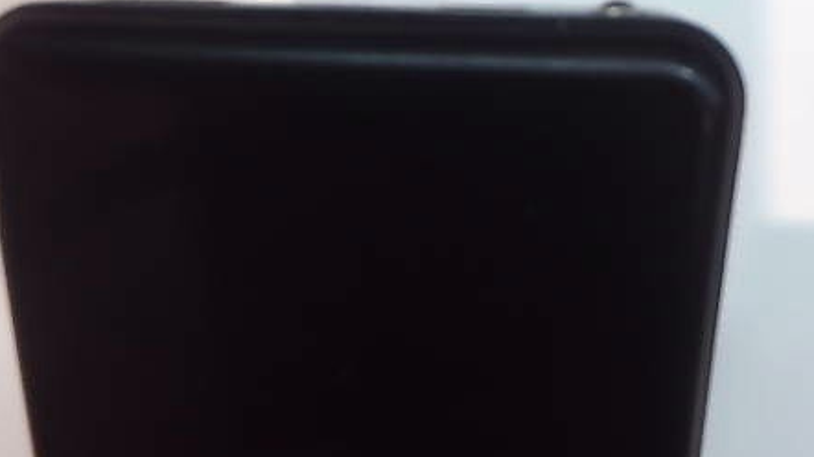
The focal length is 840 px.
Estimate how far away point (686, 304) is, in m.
0.073
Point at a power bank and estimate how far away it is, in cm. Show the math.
Position in the image: (361, 288)
Opposite edges: (15, 328), (715, 328)
Span in pixels = 715 - 15 = 700 px
Real span ≈ 6.5 cm
Distance = focal length × real span / span in pixels = 840 × 6.5 / 700 = 7.8 cm
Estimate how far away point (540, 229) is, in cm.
7.1
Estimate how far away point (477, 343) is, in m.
0.074
